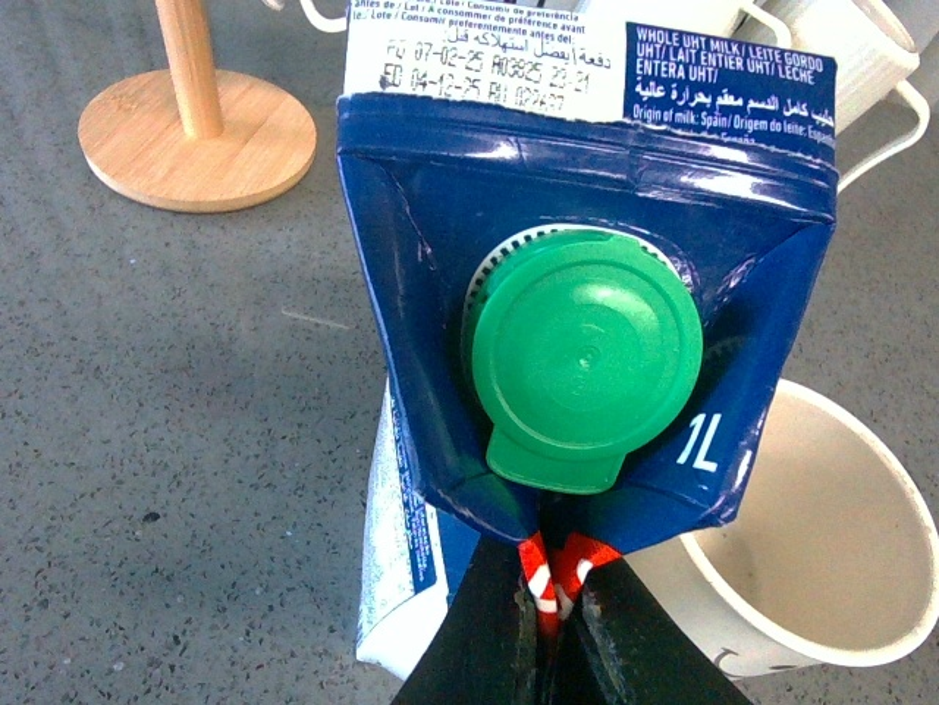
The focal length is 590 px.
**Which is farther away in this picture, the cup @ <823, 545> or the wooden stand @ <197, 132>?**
wooden stand

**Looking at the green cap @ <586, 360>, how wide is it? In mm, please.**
31

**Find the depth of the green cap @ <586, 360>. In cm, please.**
7.7

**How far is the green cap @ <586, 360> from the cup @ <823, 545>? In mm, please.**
198

